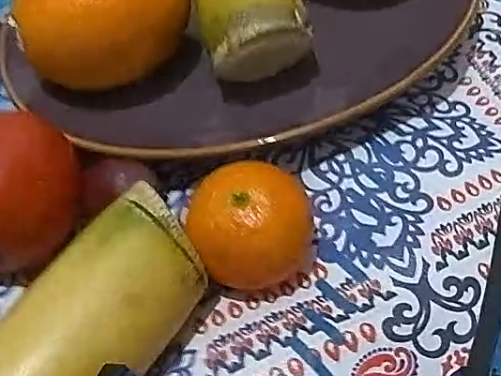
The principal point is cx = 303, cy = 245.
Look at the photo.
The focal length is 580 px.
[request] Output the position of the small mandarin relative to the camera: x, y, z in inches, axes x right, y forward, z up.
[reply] (-0.4, 5.6, 0.1)
